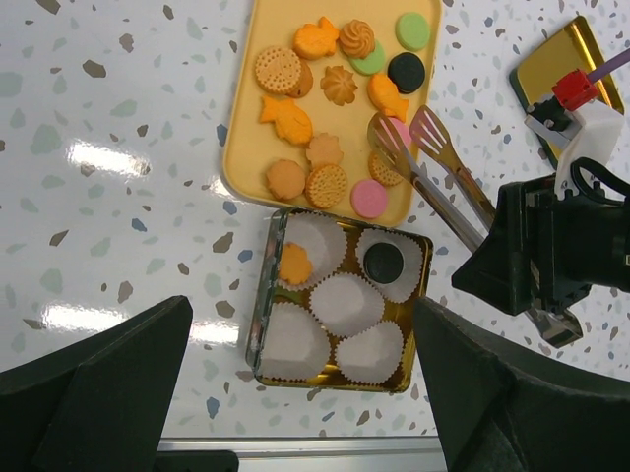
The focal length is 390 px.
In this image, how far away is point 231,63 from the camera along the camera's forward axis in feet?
1.27

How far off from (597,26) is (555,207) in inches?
20.80

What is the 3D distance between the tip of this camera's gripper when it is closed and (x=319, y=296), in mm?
252

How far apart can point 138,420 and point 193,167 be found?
0.30 metres

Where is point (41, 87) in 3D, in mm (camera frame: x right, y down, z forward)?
(-241, -131, 327)

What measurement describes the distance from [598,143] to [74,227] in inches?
16.51

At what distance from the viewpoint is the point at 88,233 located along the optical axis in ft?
1.12

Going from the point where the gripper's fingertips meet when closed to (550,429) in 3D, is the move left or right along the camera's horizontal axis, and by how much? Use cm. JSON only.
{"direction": "right", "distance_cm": 4.5}

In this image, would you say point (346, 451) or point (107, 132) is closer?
point (107, 132)

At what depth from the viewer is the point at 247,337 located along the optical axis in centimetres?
39.6

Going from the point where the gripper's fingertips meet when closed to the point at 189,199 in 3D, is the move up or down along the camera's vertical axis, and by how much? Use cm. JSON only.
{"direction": "up", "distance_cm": 6.3}

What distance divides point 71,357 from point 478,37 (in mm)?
577

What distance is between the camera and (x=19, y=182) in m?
0.32

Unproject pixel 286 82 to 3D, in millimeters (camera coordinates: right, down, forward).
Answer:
(-35, -159, 386)

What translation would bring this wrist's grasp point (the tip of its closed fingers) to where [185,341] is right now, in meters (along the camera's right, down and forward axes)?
(-0.042, 0.014, -0.007)

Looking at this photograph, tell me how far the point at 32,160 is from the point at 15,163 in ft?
0.04

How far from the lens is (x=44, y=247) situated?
1.080 feet

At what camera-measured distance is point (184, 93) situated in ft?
1.21

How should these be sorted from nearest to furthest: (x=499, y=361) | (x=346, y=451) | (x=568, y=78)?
(x=499, y=361)
(x=568, y=78)
(x=346, y=451)

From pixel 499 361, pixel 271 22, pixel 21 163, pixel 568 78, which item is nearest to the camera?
pixel 499 361

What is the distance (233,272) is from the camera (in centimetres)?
39.0

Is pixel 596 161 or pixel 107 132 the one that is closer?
pixel 596 161

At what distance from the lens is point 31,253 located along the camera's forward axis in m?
0.33

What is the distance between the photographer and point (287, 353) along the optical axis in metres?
0.40

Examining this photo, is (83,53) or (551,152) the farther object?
(551,152)

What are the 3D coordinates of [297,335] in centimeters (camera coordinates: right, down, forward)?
(-2.4, 10.0, 39.6)
